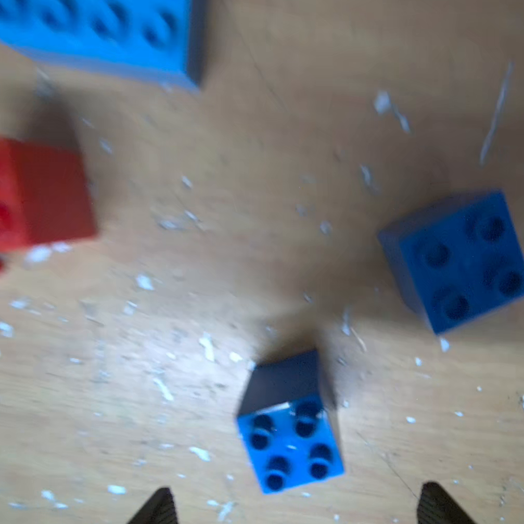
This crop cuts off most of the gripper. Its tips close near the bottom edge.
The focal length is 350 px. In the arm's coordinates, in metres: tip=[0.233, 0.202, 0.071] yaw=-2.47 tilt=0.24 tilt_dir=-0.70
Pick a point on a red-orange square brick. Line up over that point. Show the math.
Red-orange square brick: pixel (3, 192)
Spot straight below the gripper: (293, 442)
Error right in the picture ≈ -0.089 m
Error up in the picture ≈ 0.077 m
Picture right, in the arm's axes = (cos(yaw), sin(yaw)) = (cos(-2.47), sin(-2.47)) = (-0.783, -0.622)
Picture up, in the arm's axes = (-sin(yaw), cos(yaw)) = (0.622, -0.783)
Move = error right × picture right + error up × picture up = -0.089 × (-0.783, -0.622) + 0.077 × (0.622, -0.783) = (0.118, -0.005) m
New position = tip + move = (0.233, 0.202) + (0.118, -0.005) = (0.351, 0.197) m
Length of the move = √(0.118² + (-0.005)²) = 0.118 m
Lined up before moving (within 0.02 m)? 0.118 ≥ 0.02, so no
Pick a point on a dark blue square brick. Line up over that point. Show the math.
Dark blue square brick: pixel (288, 426)
Spot straight below the gripper: (293, 442)
Error right in the picture ≈ -0.002 m
Error up in the picture ≈ 0.005 m
Picture right, in the arm's axes = (cos(yaw), sin(yaw)) = (cos(-2.47), sin(-2.47)) = (-0.783, -0.622)
Picture up, in the arm's axes = (-sin(yaw), cos(yaw)) = (0.622, -0.783)
Move = error right × picture right + error up × picture up = -0.002 × (-0.783, -0.622) + 0.005 × (0.622, -0.783) = (0.005, -0.003) m
New position = tip + move = (0.233, 0.202) + (0.005, -0.003) = (0.238, 0.199) m
Length of the move = √(0.005² + (-0.003)²) = 0.006 m
Lined up before moving (within 0.02 m)? 0.006 < 0.02, so yes
